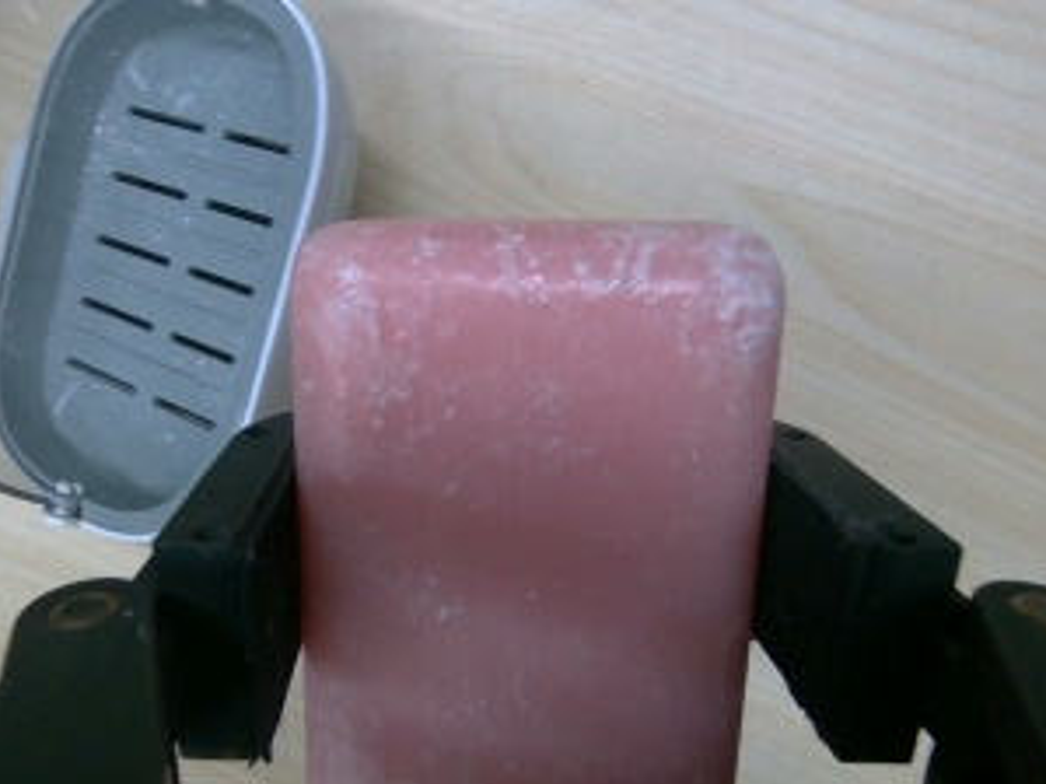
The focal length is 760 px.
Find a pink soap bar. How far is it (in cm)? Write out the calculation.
Pixel: (540, 358)
Endpoints: (306, 530), (757, 530)
Size in the image = 757 - 306 = 451 px
Real size: about 4.7 cm
Distance = focal length * real size / size in the image = 760 * 4.7 / 451 = 7.9 cm
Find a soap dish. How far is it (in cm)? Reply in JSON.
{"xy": [138, 162], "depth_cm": 18.9}
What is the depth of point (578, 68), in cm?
20.0
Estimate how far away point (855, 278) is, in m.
0.195
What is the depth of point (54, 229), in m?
0.195
